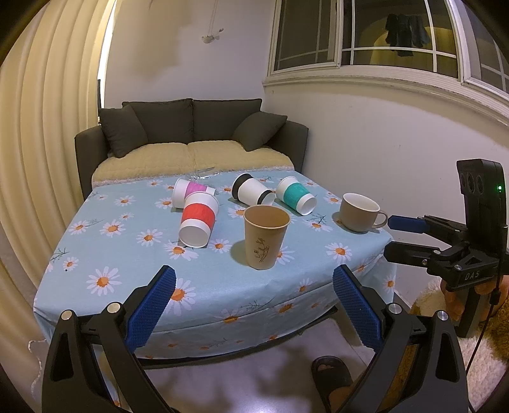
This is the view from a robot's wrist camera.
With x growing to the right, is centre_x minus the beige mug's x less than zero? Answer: yes
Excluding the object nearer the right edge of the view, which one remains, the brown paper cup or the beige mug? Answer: the brown paper cup
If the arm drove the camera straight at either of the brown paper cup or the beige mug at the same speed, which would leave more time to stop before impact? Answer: the beige mug
